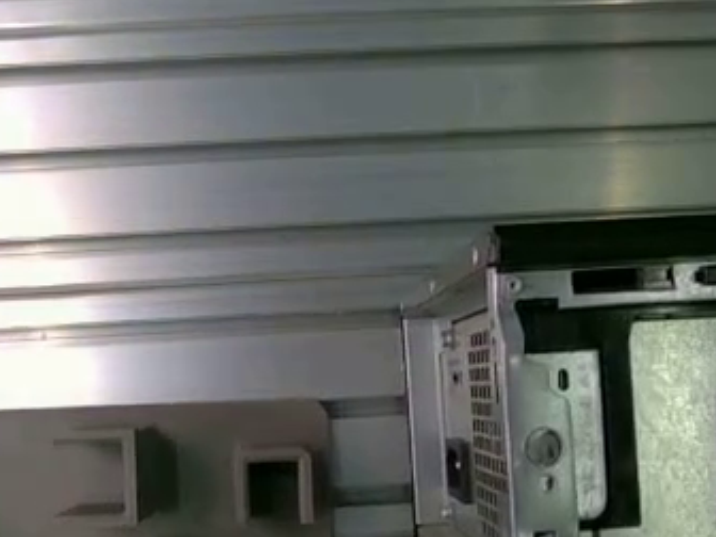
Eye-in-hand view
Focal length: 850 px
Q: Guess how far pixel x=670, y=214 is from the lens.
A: 405 mm
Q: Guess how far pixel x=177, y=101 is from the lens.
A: 391 mm
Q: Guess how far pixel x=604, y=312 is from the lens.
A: 221 mm
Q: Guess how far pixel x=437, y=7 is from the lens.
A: 410 mm
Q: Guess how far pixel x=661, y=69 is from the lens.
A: 416 mm
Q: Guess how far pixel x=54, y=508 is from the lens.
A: 352 mm
